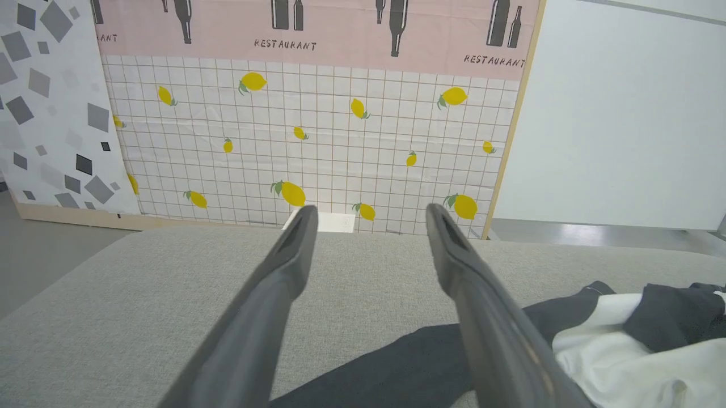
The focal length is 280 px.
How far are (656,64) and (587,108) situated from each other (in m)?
0.267

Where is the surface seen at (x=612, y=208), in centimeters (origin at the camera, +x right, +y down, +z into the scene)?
(105.4, 6.4, 110.5)

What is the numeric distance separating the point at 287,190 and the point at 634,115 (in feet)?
4.216

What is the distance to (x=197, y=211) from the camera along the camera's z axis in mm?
1001

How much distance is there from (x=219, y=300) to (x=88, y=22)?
3.247 feet

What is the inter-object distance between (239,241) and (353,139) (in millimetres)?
545

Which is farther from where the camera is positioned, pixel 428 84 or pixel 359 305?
pixel 428 84

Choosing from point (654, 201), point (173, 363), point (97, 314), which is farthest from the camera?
point (654, 201)

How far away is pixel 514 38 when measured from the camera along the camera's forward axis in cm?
74.7

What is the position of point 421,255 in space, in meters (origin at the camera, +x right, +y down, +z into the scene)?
(0.090, 0.089, 0.395)

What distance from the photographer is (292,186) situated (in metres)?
0.947

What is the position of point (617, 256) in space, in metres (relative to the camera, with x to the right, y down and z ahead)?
(0.413, 0.102, 0.422)

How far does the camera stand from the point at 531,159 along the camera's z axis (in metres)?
1.048

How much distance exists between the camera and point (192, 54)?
79.6 centimetres

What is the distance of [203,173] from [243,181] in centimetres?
13.4

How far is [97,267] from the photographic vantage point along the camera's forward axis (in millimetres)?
359

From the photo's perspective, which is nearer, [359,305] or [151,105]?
[359,305]

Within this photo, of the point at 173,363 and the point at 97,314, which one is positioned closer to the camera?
the point at 173,363

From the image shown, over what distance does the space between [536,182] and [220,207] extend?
3.947 feet

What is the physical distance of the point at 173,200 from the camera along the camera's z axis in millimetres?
987

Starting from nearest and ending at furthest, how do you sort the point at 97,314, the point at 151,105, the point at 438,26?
the point at 97,314, the point at 438,26, the point at 151,105

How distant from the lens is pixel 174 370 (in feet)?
0.737

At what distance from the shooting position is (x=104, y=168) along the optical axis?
3.091 ft
